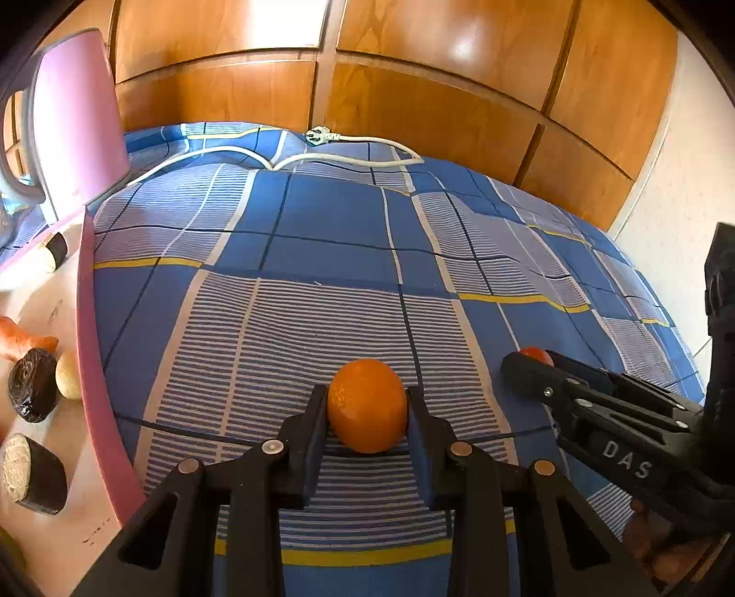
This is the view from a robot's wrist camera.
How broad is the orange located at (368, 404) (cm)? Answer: 3.2 centimetres.
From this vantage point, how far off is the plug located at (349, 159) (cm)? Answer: 24.7 centimetres.
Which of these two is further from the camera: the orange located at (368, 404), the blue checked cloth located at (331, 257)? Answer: The blue checked cloth.
